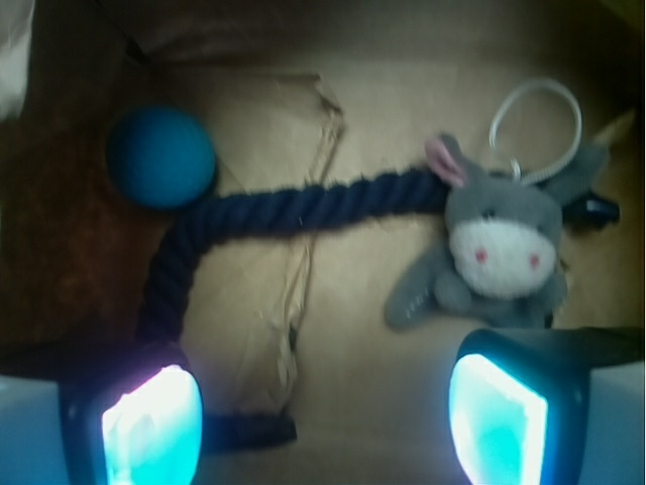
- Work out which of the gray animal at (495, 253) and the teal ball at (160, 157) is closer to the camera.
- The gray animal
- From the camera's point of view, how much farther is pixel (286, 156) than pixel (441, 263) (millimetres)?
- 26 mm
